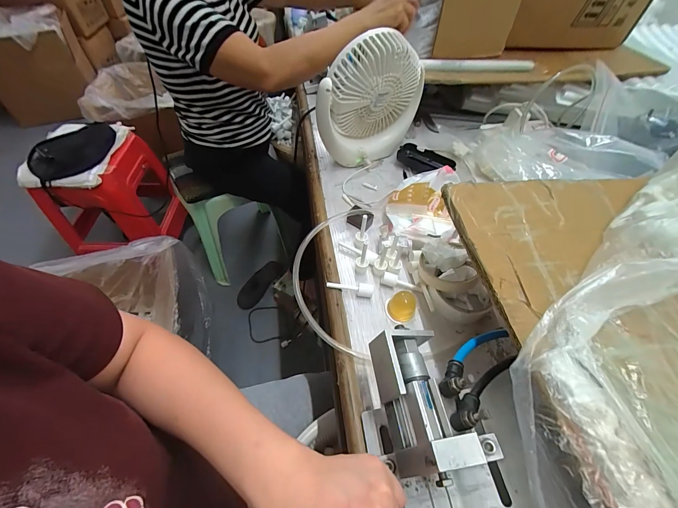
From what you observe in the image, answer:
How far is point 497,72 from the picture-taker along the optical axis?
23.97 inches

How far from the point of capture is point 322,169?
1.991 feet

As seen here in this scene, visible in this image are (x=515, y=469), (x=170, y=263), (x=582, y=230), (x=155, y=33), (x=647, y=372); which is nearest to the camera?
(x=647, y=372)

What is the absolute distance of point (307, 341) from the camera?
110.4 cm

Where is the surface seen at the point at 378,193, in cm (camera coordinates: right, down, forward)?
(7.4, -11.4, 57.8)

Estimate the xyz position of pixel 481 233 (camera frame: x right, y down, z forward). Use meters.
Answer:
(0.149, -0.021, 0.321)

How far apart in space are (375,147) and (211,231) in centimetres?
69.4

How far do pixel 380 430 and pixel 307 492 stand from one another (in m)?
0.126

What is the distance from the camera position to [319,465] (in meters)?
0.225

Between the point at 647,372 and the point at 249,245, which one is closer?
the point at 647,372

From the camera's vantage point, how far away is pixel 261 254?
1566 mm

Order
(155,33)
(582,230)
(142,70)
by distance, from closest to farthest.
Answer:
(582,230) < (155,33) < (142,70)

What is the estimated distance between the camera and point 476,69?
596 mm

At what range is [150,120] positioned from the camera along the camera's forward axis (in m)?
1.092

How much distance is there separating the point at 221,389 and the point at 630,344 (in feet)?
1.133

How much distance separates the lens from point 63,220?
41.56 inches

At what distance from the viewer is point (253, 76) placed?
55.8cm

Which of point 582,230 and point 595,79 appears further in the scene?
point 595,79

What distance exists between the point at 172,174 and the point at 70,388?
3.035ft

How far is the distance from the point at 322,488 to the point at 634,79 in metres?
0.911

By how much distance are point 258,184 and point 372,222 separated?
0.625 meters

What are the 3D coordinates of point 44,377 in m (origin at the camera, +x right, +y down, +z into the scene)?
(-0.171, 0.072, 0.179)

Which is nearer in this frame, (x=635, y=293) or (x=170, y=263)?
(x=635, y=293)
